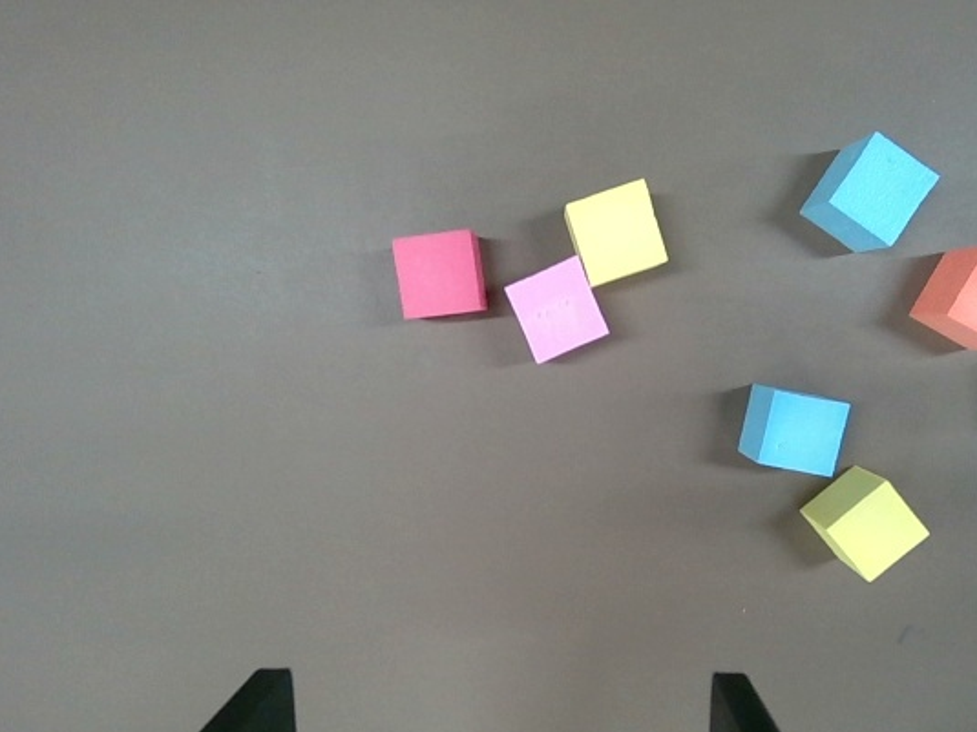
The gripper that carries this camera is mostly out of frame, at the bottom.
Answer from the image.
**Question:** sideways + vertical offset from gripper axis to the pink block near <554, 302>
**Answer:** 0.016 metres to the right; 0.137 metres up

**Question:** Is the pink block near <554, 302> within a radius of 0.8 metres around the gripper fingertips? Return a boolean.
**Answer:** true

